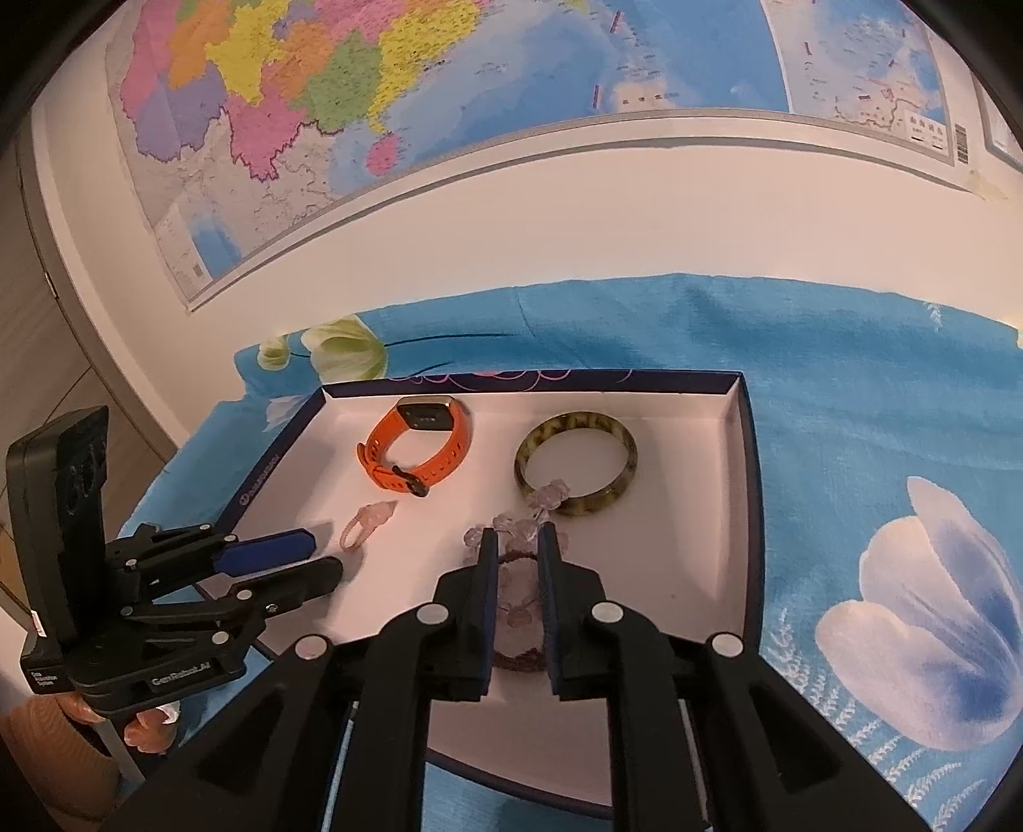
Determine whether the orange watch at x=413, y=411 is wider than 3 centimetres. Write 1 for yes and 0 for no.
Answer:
1
